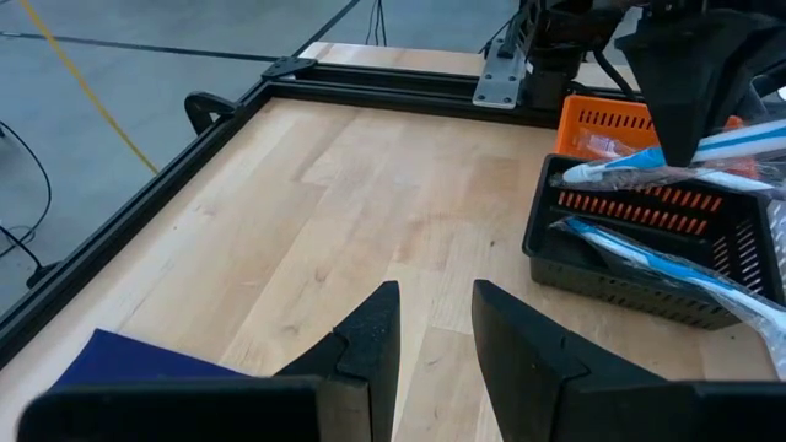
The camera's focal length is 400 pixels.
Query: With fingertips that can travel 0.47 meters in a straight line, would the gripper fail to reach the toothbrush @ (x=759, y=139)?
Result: No
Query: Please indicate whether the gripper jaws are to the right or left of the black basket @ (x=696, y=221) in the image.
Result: left
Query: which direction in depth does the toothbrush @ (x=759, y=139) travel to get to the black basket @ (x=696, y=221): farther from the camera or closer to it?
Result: farther
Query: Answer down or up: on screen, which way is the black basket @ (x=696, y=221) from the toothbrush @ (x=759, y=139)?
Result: down
